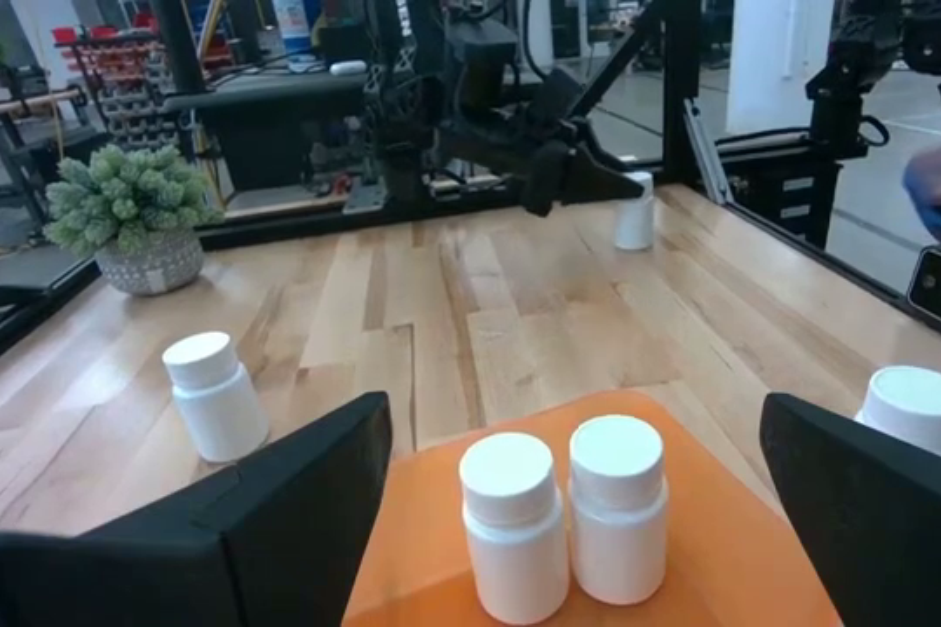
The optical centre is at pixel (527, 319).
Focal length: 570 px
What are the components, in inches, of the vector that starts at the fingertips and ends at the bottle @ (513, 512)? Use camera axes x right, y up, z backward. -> -0.6, -2.1, -4.0
